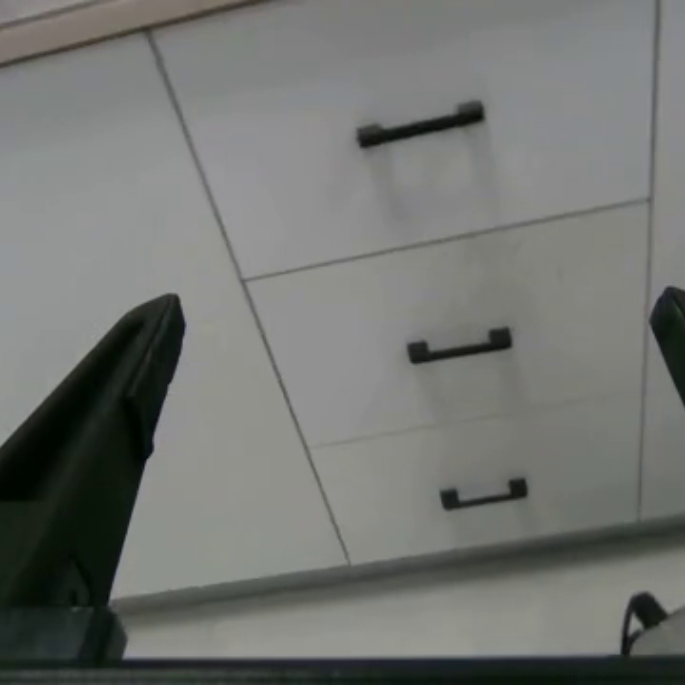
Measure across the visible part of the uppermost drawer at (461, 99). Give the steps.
Real size ≈ 37.1 cm
Edges: (199, 153), (650, 61)
Size in the image = √((650 - 199)² + (153 - 61)²) = 460 px
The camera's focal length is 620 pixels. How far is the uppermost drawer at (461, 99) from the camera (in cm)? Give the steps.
Depth = focal length · real size / size in the image = 620 · 37.1 / 460 = 50.0 cm
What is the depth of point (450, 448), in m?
0.706
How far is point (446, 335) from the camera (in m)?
0.623
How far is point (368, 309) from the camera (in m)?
0.604
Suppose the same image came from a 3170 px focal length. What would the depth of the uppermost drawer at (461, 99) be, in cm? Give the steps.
Depth = focal length · real size / size in the image = 3170 · 37.1 / 460 = 255.7 cm
